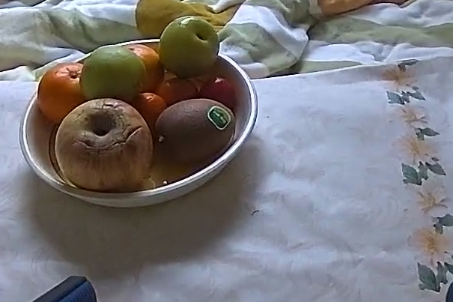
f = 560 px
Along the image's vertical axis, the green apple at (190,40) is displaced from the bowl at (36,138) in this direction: up.
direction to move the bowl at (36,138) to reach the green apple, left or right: right
